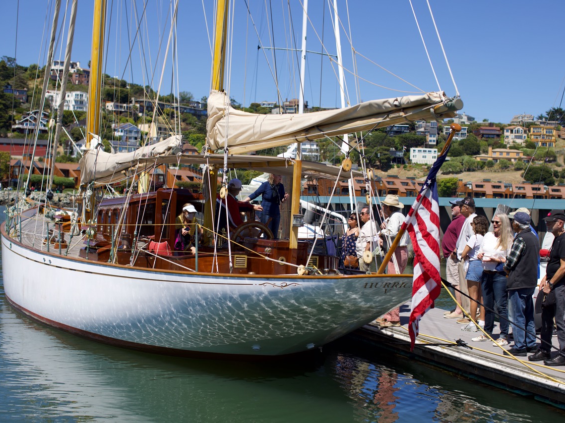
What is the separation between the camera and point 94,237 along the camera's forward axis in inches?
488

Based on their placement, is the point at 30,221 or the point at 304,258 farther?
the point at 30,221

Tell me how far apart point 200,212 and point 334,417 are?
16.8 ft

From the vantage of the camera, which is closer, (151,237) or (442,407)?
(442,407)

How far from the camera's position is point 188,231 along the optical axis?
10.4 metres

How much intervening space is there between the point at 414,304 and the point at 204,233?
4.28m

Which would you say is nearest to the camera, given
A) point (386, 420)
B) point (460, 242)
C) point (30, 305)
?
point (386, 420)

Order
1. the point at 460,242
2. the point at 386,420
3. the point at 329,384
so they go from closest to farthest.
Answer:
the point at 386,420 < the point at 329,384 < the point at 460,242

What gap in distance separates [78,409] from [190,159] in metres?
4.45

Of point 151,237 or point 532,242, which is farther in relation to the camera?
point 151,237

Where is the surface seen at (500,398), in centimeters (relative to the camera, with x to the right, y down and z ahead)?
(313, 269, 852)

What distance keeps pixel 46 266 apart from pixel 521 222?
8.90 meters

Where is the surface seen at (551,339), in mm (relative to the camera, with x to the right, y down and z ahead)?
(4502, 2135, 9910)

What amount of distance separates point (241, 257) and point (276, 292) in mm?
1286

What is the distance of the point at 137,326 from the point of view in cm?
1001

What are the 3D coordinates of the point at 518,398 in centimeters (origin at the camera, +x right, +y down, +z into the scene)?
(335, 267, 845)

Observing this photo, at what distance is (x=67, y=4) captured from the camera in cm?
1651

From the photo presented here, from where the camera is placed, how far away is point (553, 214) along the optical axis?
8.91 m

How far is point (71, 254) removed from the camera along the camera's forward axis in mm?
12010

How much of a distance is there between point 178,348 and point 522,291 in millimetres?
5536

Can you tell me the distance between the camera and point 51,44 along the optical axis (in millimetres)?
15696

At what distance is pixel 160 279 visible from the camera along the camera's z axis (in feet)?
30.6

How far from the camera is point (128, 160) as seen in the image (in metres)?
11.7
